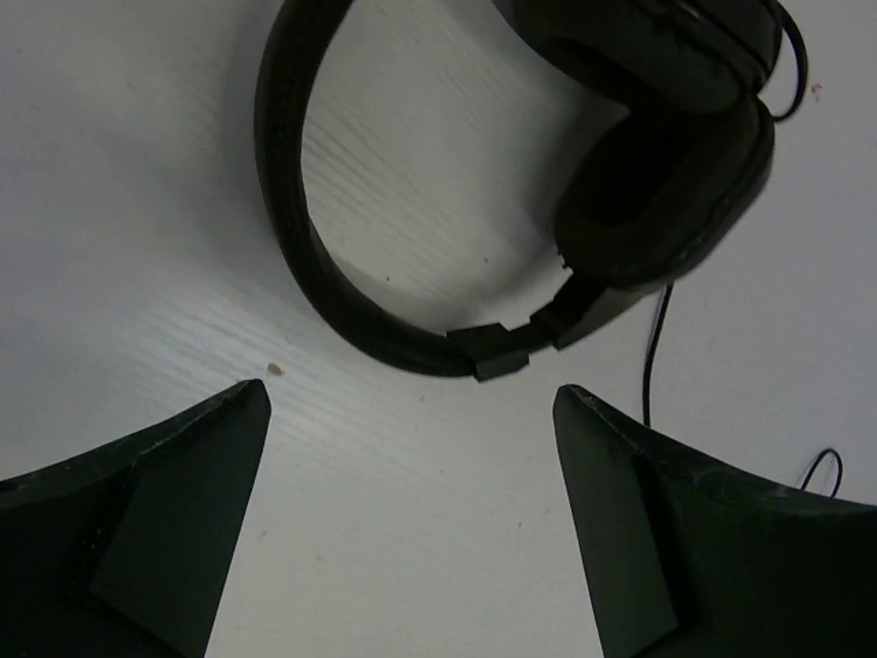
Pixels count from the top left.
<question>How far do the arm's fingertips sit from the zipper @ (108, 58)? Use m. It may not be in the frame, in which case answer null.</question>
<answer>null</answer>
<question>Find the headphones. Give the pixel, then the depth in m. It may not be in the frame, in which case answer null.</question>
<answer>(658, 206), 0.193 meters</answer>
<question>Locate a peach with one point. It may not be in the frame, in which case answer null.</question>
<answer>null</answer>
